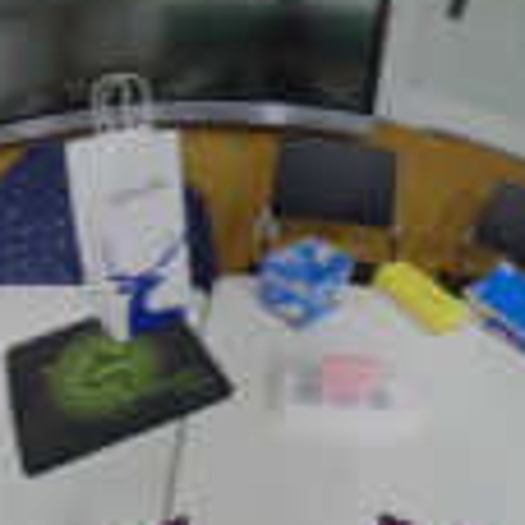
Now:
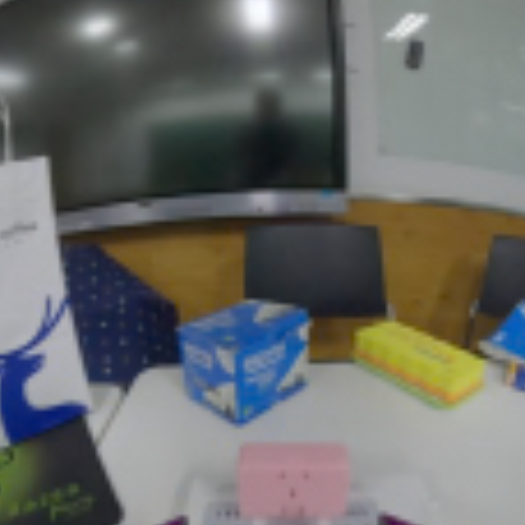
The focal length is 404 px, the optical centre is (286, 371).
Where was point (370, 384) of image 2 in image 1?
[384, 308]
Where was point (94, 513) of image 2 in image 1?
[214, 387]
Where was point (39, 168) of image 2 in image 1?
[171, 139]
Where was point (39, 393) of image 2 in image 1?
[156, 301]
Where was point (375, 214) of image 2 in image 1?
[394, 139]
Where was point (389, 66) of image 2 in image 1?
[430, 11]
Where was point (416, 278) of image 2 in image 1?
[422, 197]
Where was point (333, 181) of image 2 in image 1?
[361, 105]
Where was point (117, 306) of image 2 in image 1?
hidden
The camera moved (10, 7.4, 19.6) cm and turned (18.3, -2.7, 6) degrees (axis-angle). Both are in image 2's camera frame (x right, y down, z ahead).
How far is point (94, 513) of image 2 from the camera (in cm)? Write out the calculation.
In image 1: (214, 387)
Lens distortion: too large to triangulate
Estimated depth ≈ 28.8 cm
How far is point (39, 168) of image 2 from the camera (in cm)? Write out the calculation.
In image 1: (171, 139)
Lens distortion: too large to triangulate
Estimated depth ≈ 30.1 cm
